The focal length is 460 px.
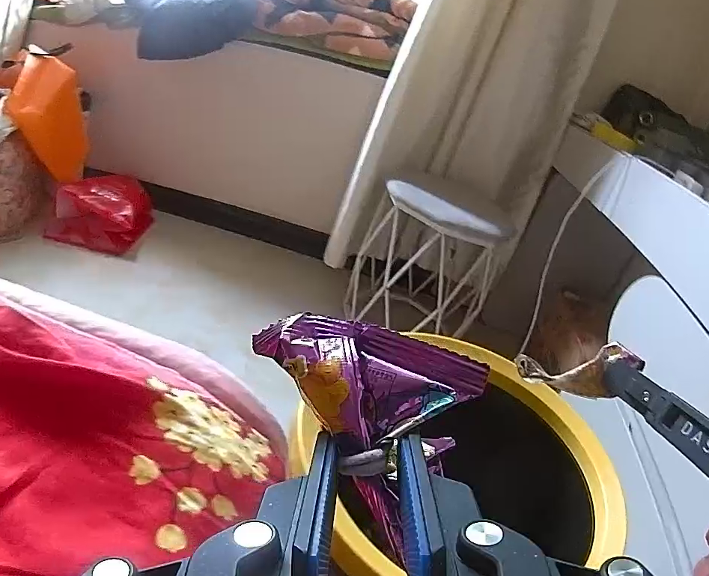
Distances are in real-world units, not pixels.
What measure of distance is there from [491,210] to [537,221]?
0.26 m

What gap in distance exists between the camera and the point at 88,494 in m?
0.20

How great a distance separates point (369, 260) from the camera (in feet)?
4.20

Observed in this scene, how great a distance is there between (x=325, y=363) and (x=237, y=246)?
143.8cm

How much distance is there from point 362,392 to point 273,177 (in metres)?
1.42

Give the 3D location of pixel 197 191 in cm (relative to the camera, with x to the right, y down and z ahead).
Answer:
(-53.7, -34.0, 150.1)

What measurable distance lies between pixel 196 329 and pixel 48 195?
75.7cm

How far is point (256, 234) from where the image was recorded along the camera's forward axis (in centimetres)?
155.6

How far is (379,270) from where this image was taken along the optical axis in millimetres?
1284

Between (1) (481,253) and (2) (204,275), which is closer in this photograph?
(1) (481,253)

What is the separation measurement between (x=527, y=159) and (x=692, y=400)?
3.017 feet

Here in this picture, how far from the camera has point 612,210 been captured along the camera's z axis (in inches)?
32.80

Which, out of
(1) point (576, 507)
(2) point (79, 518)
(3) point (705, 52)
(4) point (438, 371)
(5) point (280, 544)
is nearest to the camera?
(5) point (280, 544)

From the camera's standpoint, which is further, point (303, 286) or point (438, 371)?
point (303, 286)

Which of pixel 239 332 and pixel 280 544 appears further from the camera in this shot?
pixel 239 332

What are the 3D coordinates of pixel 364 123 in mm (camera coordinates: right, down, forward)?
(28, -495, 1324)

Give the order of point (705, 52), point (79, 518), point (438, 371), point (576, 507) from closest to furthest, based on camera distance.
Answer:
point (438, 371), point (79, 518), point (576, 507), point (705, 52)

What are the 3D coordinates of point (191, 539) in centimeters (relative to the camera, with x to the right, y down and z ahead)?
(-8.8, 13.0, 20.6)

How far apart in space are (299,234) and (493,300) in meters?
0.68

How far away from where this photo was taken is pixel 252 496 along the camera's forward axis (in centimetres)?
25.8

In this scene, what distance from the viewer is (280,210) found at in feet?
4.95

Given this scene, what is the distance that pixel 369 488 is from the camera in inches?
4.47

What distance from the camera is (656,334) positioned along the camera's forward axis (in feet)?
1.94
